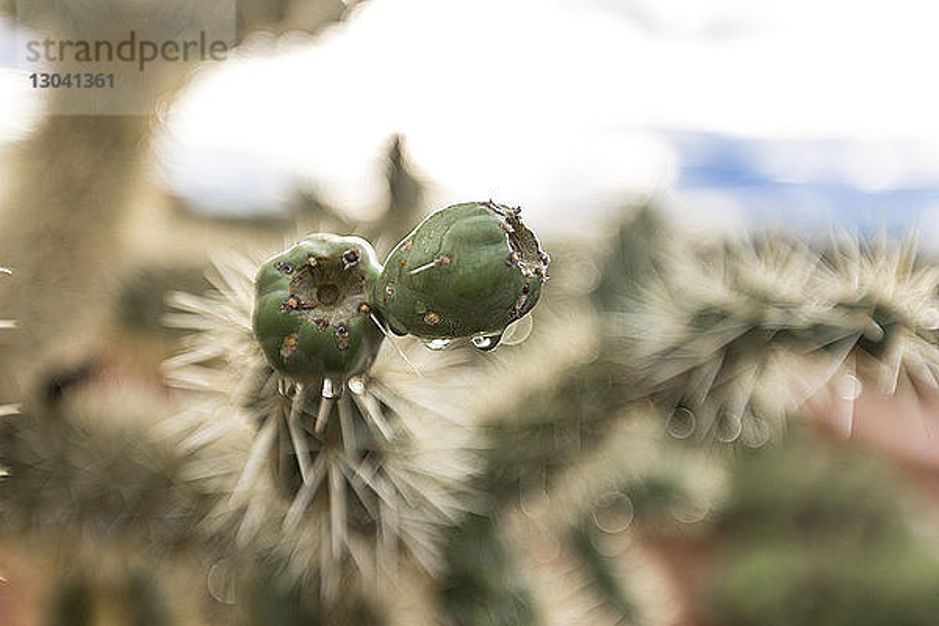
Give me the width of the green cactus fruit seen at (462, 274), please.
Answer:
1.0 inches
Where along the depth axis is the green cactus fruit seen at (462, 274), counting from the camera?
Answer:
10.5 inches
